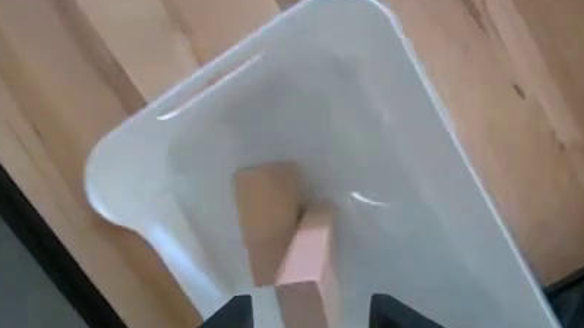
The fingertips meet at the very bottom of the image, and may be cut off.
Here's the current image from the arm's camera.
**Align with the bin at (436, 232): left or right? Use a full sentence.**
For alignment with the bin at (436, 232), the direction of travel is right.

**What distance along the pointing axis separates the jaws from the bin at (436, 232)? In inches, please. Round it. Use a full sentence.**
The forward distance from the fingertips along the gripper's pointing direction to the bin at (436, 232) is 6 in.

